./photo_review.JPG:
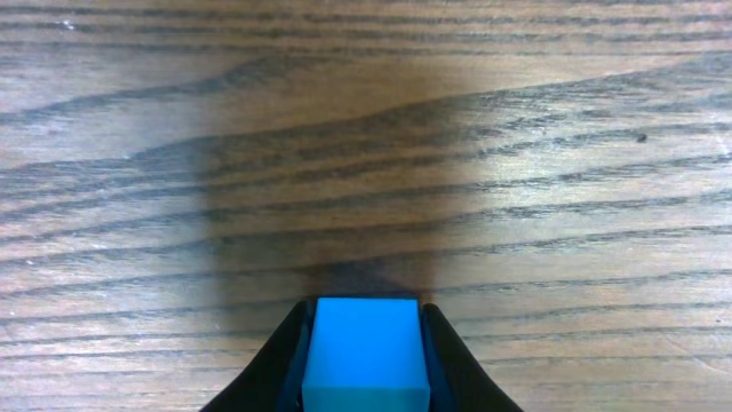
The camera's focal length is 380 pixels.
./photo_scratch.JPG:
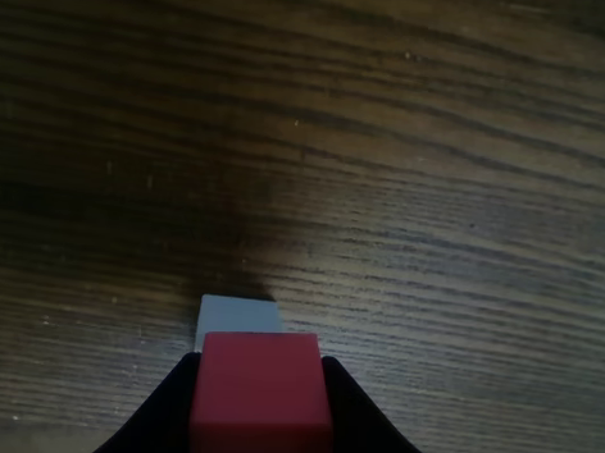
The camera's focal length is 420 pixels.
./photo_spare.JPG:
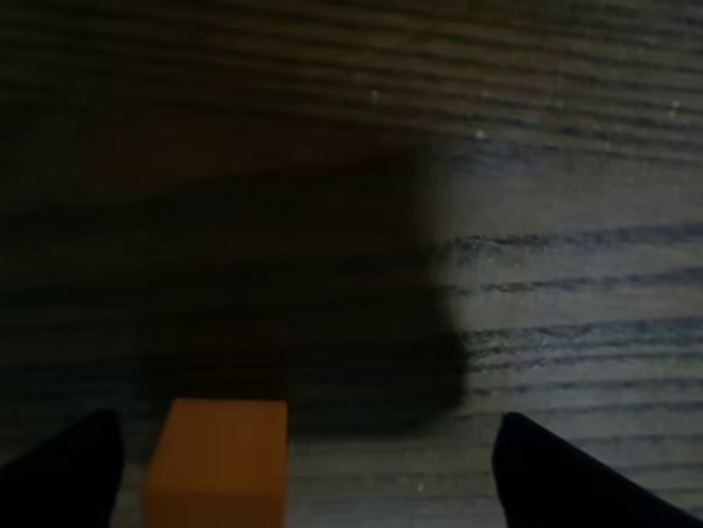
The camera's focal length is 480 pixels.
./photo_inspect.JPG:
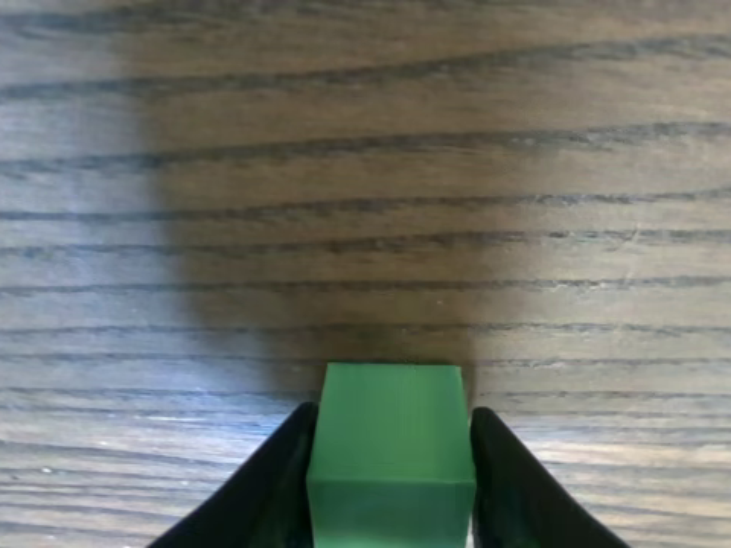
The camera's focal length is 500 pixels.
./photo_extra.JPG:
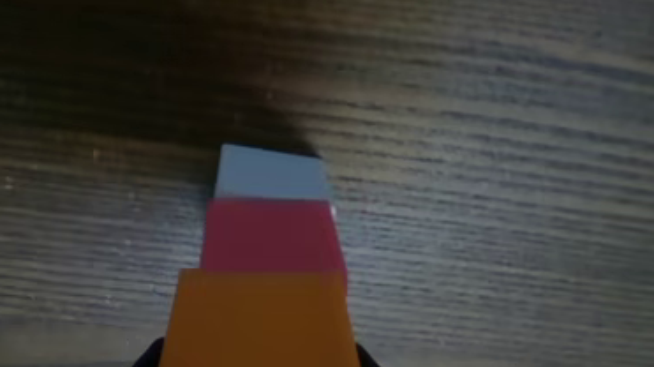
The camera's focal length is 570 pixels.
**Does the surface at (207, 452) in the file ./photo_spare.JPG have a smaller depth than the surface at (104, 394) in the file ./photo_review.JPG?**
yes

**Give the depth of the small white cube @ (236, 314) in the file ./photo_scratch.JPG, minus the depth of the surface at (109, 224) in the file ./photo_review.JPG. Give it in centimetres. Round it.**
4 cm

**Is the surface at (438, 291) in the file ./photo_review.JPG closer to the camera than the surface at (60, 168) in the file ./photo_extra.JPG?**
yes

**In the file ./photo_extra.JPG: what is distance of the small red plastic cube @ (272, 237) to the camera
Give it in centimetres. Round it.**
about 11 cm

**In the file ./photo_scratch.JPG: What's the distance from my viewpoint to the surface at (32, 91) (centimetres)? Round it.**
about 11 cm

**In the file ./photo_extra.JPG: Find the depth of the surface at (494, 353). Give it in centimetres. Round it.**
about 18 cm

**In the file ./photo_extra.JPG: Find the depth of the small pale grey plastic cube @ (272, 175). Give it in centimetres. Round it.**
about 13 cm

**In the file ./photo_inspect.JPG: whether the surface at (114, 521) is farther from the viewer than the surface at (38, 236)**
yes

